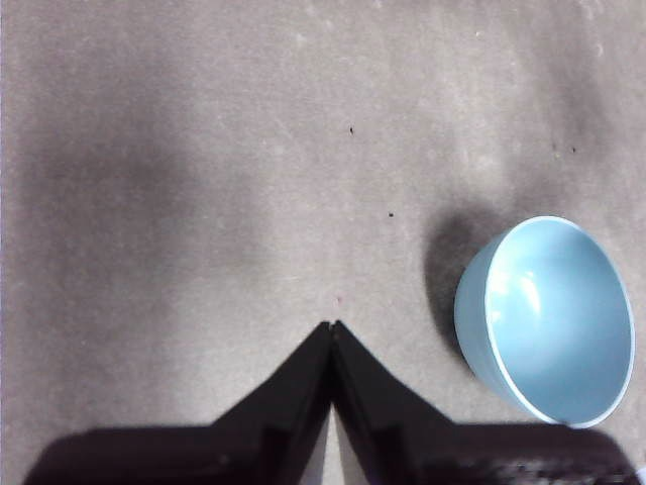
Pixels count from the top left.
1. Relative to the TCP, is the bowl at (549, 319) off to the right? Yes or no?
yes
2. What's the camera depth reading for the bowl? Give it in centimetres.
31.7
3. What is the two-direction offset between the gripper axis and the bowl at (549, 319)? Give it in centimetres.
14.9 to the right, 8.9 down
